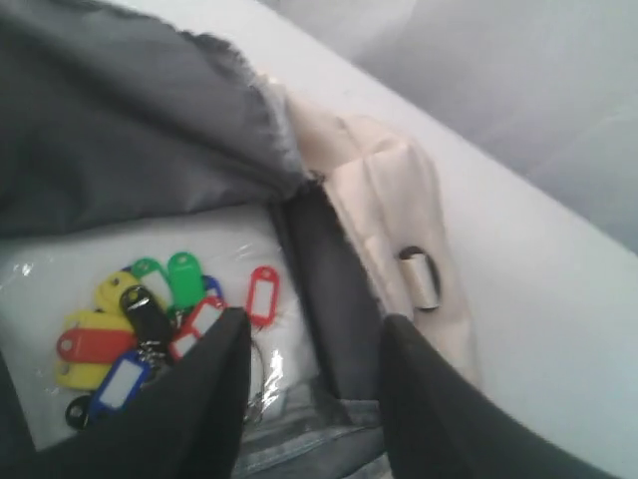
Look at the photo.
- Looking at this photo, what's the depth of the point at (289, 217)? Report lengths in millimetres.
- About 394 millimetres
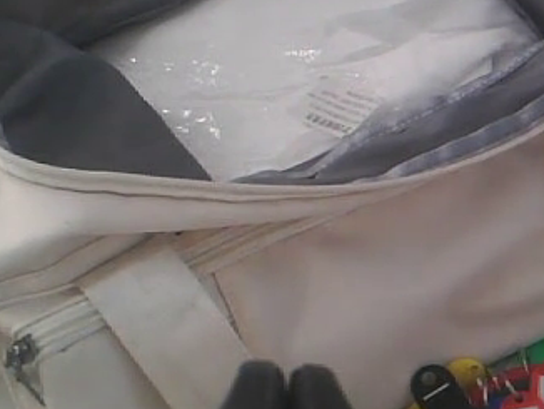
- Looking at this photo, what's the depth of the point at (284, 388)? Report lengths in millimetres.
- About 107 millimetres
